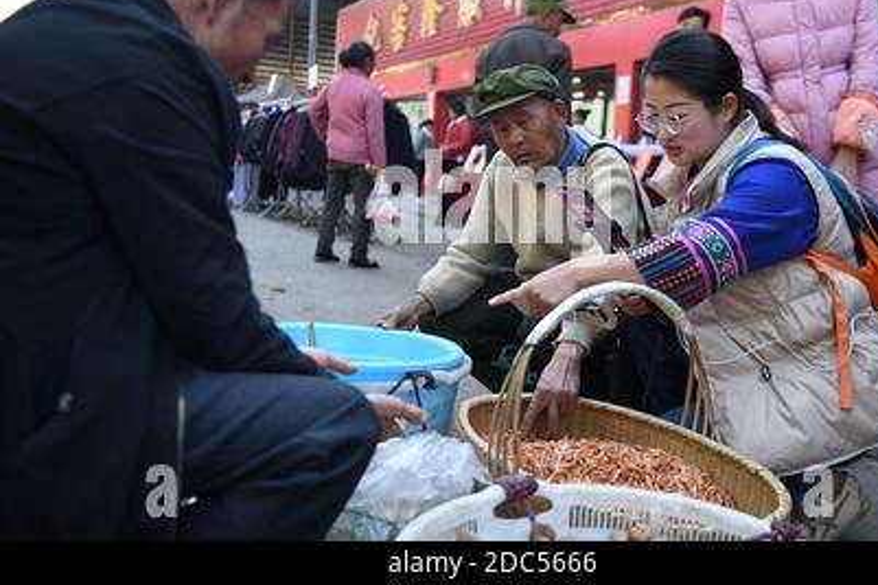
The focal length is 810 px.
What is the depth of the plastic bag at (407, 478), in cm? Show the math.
Edges: (326, 537), (474, 450)
Physical span ≈ 28.7 cm
Span in the image = √((474 − 326)² + (537 − 450)²) = 172 px
Depth = focal length × physical span ÷ span in the image = 810 × 28.7 ÷ 172 = 135.2 cm
